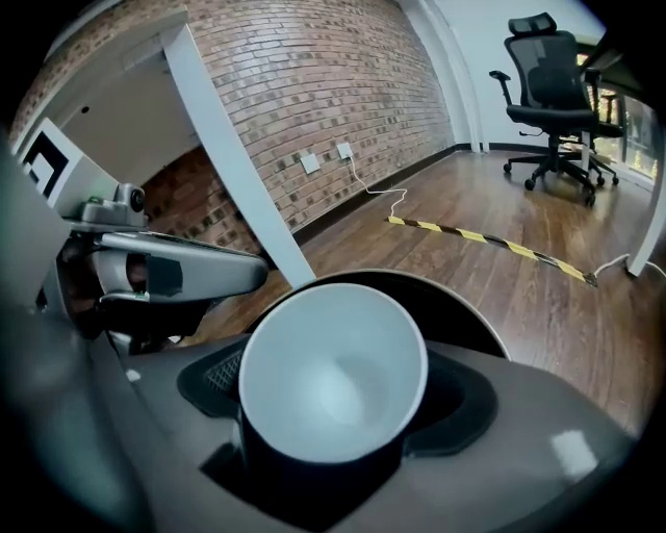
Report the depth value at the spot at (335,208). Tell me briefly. Close to 89.0 centimetres.
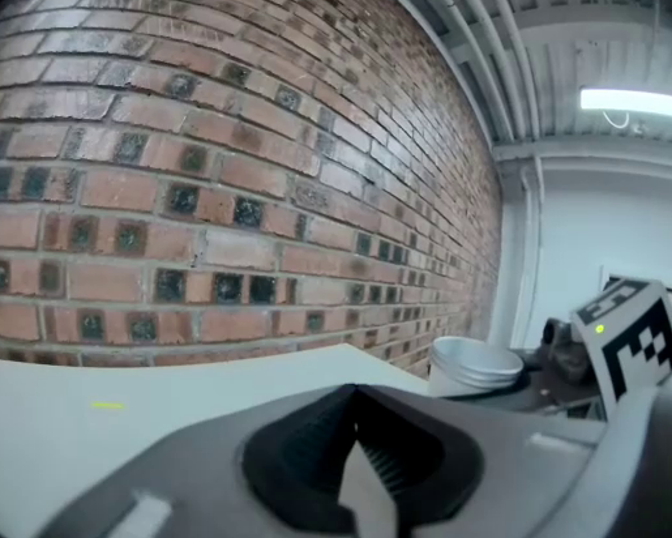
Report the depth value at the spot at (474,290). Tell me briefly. Close to 113.7 centimetres.
